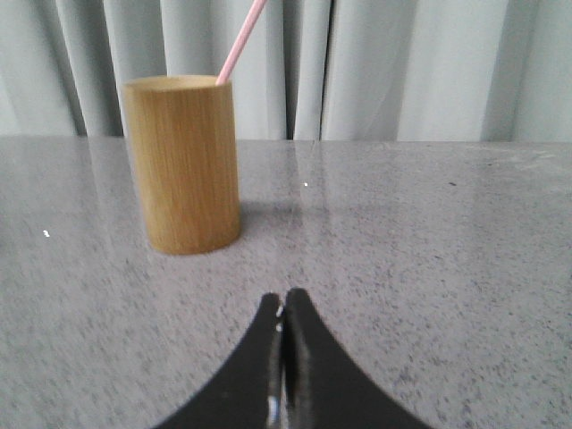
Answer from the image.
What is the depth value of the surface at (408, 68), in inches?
25.7 in.
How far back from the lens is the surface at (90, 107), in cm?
72.2 cm.
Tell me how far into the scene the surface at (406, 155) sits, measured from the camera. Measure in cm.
59.0 cm.
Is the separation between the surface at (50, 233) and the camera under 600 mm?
Yes.
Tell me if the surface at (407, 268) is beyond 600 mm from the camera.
No.
